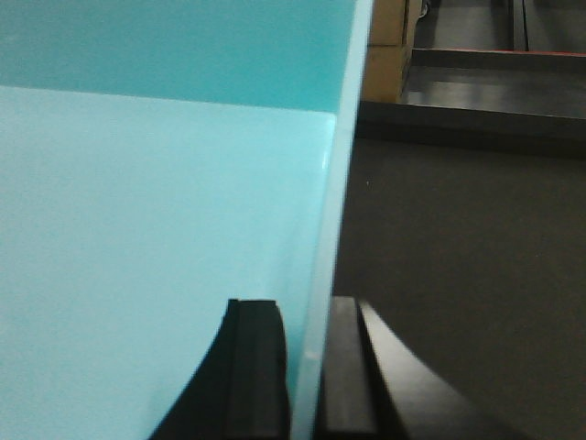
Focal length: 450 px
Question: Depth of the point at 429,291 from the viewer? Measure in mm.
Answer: The depth is 603 millimetres.

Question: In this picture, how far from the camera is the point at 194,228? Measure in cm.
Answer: I'd say 21.1 centimetres.

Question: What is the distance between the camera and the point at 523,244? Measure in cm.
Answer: Estimated at 65.0 centimetres.

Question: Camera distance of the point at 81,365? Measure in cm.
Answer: Maybe 18.3 centimetres.

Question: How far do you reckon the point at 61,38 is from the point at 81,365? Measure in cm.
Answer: approx 15.9 centimetres

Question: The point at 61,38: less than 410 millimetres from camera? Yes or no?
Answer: yes

